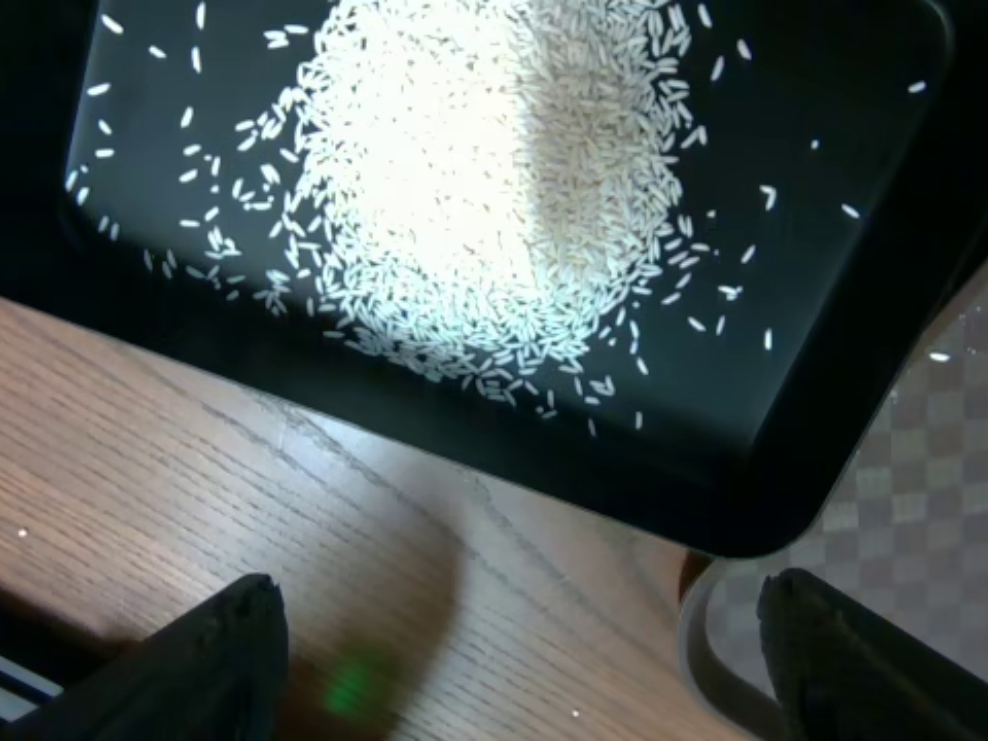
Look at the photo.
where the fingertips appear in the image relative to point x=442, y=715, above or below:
above
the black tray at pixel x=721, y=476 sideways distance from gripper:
7.3 centimetres to the right
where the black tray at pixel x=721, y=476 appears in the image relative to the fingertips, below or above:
above
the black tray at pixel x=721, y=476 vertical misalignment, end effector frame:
6.6 centimetres down
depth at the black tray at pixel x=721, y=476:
23.8 centimetres
